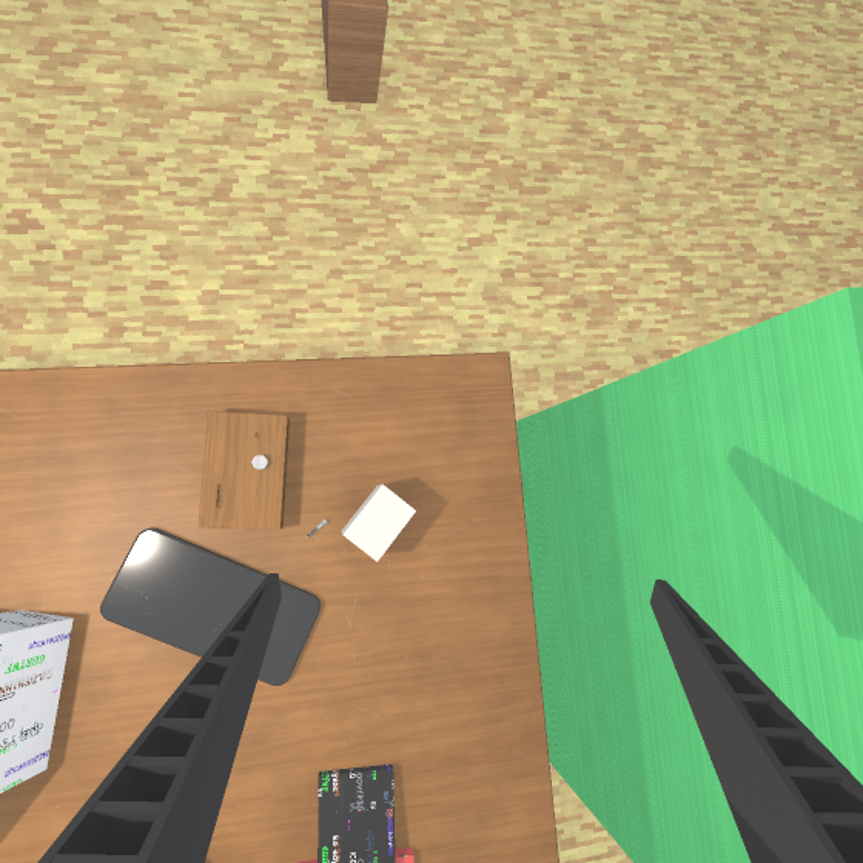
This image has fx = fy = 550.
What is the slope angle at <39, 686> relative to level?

~70°

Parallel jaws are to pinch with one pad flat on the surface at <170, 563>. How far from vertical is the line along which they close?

~0°

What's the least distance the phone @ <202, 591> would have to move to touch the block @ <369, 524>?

~5.4 cm

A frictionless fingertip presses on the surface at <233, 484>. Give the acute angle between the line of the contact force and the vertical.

~0°

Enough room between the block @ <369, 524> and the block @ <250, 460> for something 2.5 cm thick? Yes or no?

yes

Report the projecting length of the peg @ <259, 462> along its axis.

~0.7 cm

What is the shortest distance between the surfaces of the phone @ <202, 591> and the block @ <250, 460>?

~1.6 cm

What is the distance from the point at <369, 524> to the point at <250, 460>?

~10.8 cm

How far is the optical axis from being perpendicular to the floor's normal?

~77°

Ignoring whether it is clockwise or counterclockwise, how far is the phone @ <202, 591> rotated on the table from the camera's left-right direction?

~24°

